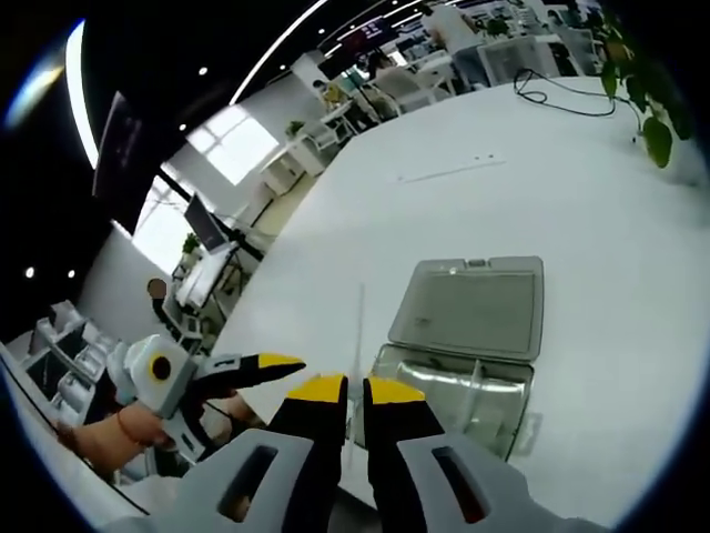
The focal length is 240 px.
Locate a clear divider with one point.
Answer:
(357,334)

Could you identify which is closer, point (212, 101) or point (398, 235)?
point (398, 235)

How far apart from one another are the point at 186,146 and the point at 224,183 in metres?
1.31

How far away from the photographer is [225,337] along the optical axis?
0.63m

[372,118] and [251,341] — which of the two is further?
[372,118]

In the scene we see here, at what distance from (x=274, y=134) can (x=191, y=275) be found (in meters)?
4.08

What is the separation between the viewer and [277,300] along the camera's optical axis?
1.794 feet

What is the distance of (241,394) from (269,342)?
14.0 cm

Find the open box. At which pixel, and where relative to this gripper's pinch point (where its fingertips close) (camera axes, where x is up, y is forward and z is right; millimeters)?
(472, 312), offset (18, 103, 121)

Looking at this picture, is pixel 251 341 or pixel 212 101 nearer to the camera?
pixel 251 341

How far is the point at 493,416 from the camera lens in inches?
6.55

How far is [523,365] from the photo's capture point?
15.0 centimetres

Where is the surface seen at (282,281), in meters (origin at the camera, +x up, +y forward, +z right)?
(-0.026, 0.592, -0.192)

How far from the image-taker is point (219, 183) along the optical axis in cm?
402.3

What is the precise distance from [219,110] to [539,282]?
6036 millimetres

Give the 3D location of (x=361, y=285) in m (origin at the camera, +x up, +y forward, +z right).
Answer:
(-0.025, 0.398, 0.009)

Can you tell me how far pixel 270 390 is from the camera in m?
0.38

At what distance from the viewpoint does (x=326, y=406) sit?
78 millimetres

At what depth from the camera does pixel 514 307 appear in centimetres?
20.0
